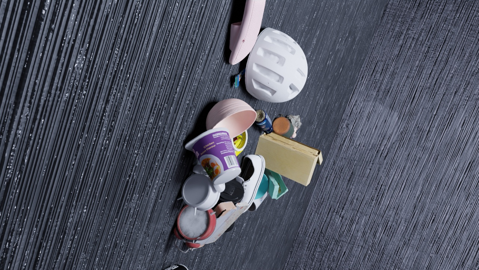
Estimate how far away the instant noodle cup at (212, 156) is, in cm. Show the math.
Edge pixels: (203, 132), (232, 179)
Physical size ~ 15.1 cm
Size in the image = sqrt((232 - 203)**2 + (179 - 132)**2) = 55 px
Focal length ~ 340 px
Distance = focal length * physical size / size in the image = 340 * 15.1 / 55 = 93.3 cm
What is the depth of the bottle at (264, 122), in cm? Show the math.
Edge pixels: (256, 113), (272, 130)
Physical size ~ 8.8 cm
Size in the image = sqrt((272 - 256)**2 + (130 - 113)**2) = 23 px
Distance = focal length * physical size / size in the image = 340 * 8.8 / 23 = 130.1 cm
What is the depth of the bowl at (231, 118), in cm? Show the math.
Edge pixels: (206, 118), (256, 118)
Physical size ~ 14.2 cm
Size in the image = 256 - 206 = 50 px
Distance = focal length * physical size / size in the image = 340 * 14.2 / 50 = 96.6 cm
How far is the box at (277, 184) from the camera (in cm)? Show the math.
Edge pixels: (265, 168), (280, 197)
Physical size ~ 13.8 cm
Size in the image = sqrt((280 - 265)**2 + (197 - 168)**2) = 33 px
Distance = focal length * physical size / size in the image = 340 * 13.8 / 33 = 142.2 cm
